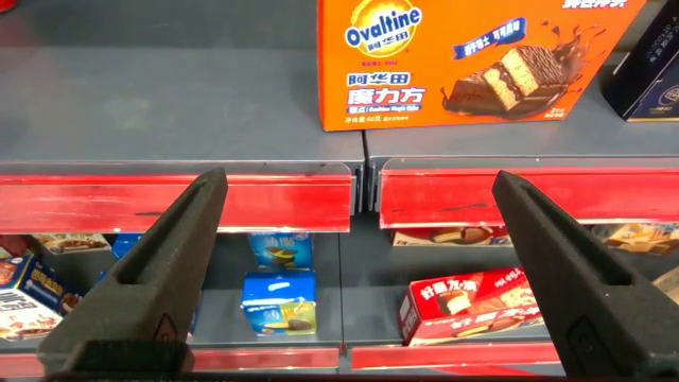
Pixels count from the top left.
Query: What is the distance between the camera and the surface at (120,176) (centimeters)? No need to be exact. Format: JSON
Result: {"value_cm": 22}
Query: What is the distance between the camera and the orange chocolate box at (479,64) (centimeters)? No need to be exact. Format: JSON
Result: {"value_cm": 21}
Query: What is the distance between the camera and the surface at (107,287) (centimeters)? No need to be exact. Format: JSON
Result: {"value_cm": 7}
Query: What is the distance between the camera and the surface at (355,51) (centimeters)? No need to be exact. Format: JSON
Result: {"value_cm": 20}
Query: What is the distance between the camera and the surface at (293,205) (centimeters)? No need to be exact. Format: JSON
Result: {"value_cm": 23}
